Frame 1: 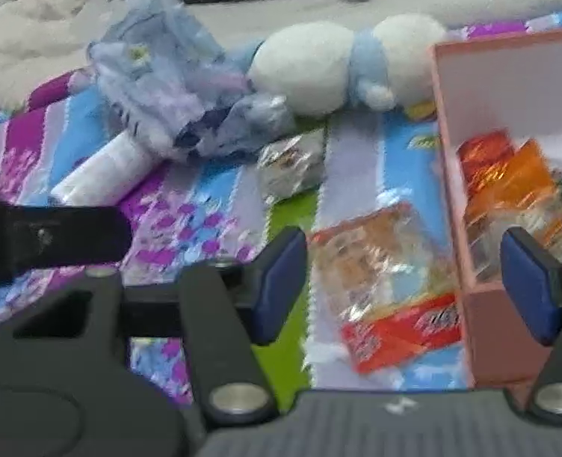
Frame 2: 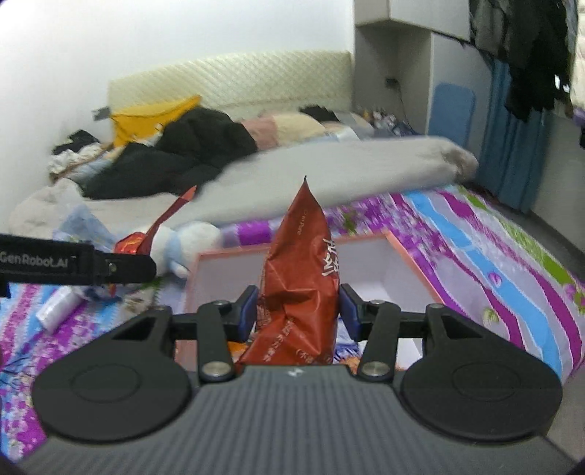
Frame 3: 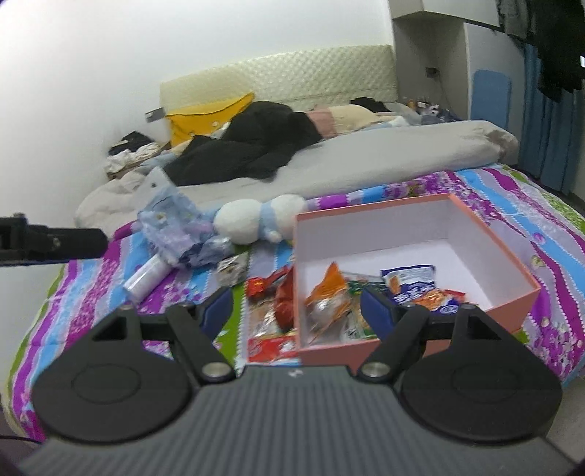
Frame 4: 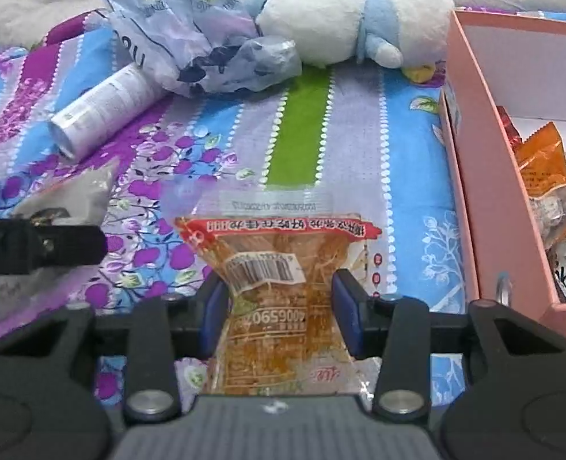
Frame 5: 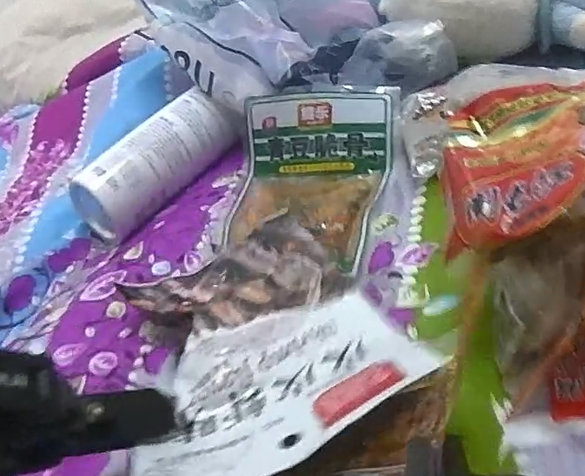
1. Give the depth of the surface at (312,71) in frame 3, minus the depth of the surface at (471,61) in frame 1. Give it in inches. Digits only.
51.0
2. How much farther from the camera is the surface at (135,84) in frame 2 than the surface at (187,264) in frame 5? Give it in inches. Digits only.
43.8
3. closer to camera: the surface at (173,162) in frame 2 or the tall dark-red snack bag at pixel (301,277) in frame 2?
tall dark-red snack bag at pixel (301,277) in frame 2
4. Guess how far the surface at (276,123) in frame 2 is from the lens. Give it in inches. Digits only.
47.2
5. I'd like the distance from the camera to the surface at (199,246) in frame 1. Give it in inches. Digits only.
20.8
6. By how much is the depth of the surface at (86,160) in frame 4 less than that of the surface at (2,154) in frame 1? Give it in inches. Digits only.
12.7
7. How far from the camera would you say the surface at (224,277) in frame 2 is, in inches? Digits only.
18.3
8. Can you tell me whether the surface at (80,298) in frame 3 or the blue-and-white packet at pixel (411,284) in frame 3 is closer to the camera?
blue-and-white packet at pixel (411,284) in frame 3
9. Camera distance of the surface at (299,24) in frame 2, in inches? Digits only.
63.1
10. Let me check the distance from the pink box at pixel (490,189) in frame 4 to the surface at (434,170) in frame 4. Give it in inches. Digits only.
5.2
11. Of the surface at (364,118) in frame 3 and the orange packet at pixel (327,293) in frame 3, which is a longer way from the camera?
surface at (364,118) in frame 3
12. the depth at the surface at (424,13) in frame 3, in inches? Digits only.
49.6
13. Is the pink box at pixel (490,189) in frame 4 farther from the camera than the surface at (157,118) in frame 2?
no
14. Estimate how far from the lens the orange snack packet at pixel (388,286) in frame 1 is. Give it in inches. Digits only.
17.0
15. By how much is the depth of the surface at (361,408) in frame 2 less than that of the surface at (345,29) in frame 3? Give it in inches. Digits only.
64.3
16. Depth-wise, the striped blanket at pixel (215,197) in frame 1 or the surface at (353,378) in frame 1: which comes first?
surface at (353,378) in frame 1
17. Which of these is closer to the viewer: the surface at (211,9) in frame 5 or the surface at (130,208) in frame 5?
surface at (130,208) in frame 5
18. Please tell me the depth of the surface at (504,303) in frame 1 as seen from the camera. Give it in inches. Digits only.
10.0
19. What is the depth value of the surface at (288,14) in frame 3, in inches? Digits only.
62.6
